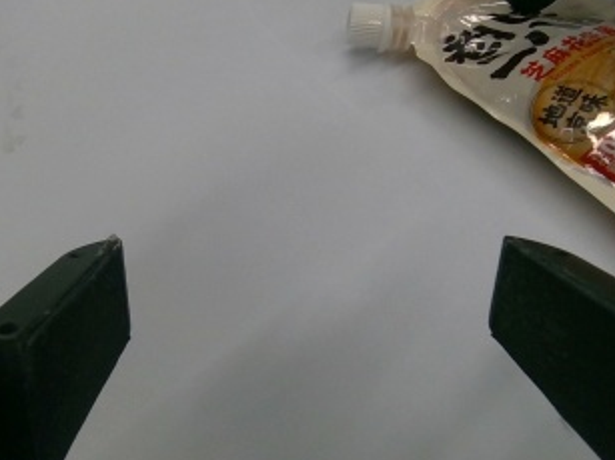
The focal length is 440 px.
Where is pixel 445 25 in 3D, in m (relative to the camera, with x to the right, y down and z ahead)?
(0.059, -0.089, 0.196)

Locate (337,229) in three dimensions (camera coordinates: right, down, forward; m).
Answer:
(0.010, 0.000, 0.159)

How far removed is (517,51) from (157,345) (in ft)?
0.569

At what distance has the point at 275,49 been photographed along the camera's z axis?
215mm

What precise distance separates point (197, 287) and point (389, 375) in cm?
7.0

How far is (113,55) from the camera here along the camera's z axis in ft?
0.745

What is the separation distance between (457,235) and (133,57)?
186mm

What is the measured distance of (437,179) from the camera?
166 mm

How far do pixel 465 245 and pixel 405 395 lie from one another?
54 mm

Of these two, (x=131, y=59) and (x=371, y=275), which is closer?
(x=371, y=275)

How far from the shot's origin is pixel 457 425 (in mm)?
122

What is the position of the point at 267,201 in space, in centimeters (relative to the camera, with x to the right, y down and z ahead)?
(-1.6, -1.1, 16.8)

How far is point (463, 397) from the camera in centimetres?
12.6

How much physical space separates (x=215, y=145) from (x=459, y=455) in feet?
0.467

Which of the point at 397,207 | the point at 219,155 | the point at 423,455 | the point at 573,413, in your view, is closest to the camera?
the point at 573,413

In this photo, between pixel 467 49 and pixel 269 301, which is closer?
pixel 269 301

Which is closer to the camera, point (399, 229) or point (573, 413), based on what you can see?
point (573, 413)

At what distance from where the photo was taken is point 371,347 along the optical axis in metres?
0.135

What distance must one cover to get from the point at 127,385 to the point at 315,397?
0.061m

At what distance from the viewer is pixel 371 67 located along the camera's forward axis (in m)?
0.201

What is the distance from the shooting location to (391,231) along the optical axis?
0.513 feet

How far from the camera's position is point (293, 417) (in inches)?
4.98

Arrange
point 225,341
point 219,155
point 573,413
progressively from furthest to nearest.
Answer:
point 219,155, point 225,341, point 573,413
